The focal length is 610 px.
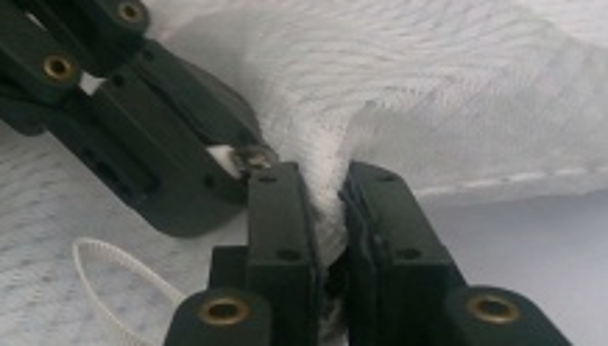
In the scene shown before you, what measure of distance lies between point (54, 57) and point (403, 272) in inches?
3.58

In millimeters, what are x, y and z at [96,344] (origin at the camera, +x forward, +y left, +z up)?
(146, 51, -42)

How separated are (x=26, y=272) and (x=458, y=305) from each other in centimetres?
13.0

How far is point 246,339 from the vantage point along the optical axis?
2.59 inches

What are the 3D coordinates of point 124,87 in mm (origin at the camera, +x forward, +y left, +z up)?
(124, 37, 18)

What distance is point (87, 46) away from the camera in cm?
14.6

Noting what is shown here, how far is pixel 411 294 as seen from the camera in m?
0.079

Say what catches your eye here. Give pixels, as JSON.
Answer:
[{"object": "bag", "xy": [517, 9]}]

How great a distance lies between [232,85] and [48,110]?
0.052m

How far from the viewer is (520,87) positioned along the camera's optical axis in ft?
0.540

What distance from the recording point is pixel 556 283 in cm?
17.6

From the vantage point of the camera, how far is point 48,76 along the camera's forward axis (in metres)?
0.124

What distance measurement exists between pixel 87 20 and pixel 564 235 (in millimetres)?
147

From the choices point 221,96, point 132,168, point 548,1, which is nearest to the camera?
point 132,168

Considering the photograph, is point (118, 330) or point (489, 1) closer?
point (118, 330)

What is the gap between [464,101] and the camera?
15.3cm

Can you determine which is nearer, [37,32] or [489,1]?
[37,32]

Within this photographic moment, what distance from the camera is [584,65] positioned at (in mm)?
174
